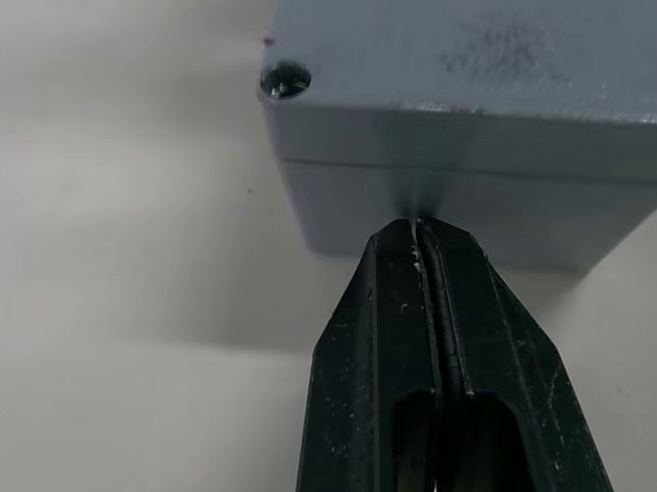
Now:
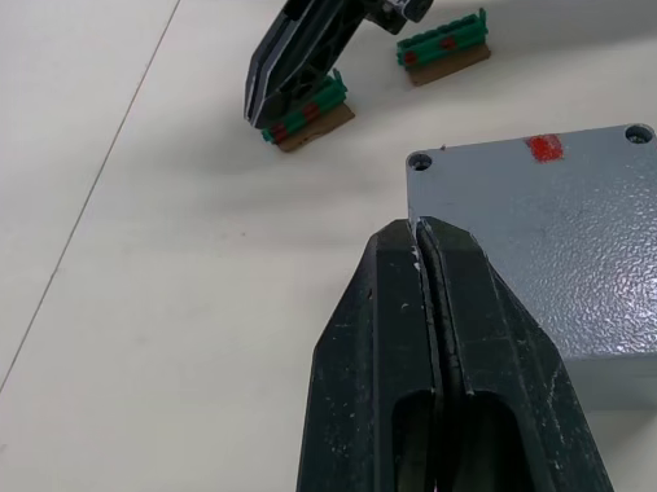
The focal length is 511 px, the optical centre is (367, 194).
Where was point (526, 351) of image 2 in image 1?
on the gripper
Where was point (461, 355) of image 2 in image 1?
on the gripper
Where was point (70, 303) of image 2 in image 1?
out of view
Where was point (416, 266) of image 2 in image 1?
on the gripper
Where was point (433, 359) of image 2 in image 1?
on the gripper
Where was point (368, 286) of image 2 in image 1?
on the gripper
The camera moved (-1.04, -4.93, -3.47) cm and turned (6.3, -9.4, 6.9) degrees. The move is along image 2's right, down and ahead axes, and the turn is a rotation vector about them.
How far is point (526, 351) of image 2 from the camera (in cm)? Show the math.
Same point in image 1: it moves with the camera, so can't triangulate
Depth: about 6.2 cm
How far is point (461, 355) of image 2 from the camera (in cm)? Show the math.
Same point in image 1: it moves with the camera, so can't triangulate
Depth: about 6.0 cm
